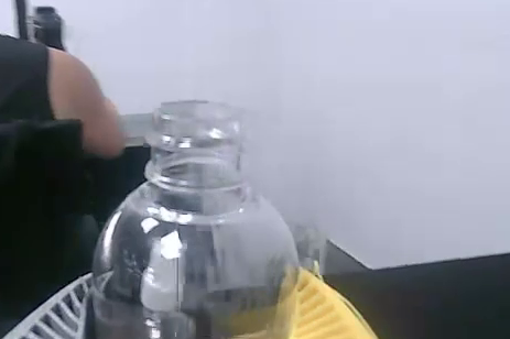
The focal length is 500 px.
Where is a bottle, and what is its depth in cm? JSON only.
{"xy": [197, 262], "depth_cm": 9.9}
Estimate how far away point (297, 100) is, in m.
1.557
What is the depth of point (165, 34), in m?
1.889
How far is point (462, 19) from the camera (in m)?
0.940
